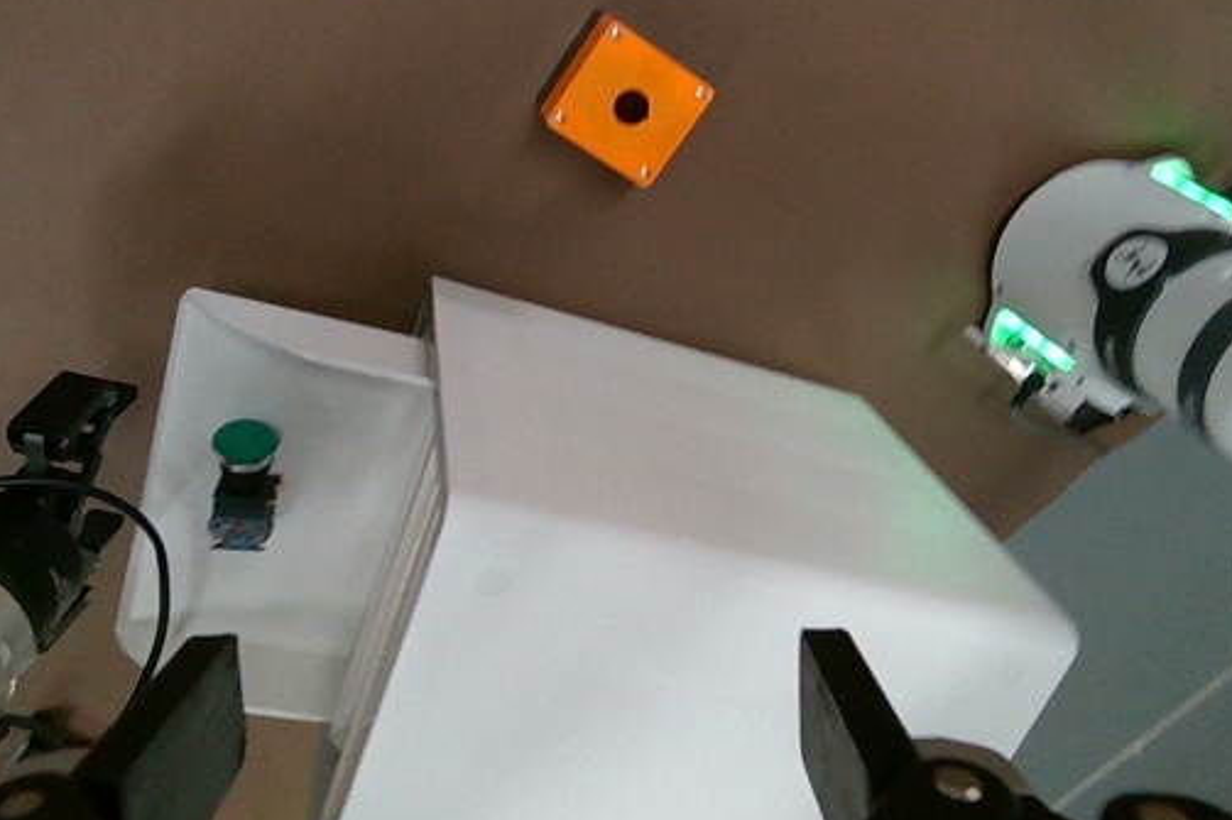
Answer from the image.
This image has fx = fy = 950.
need width of the button
I need it in centimeters. -> 3.6 cm
Is the white cabinet farther from the camera than the button, or is it the other way around? -> the button
Roughly how long would you say the button is, in centimeters? -> 8.5 cm
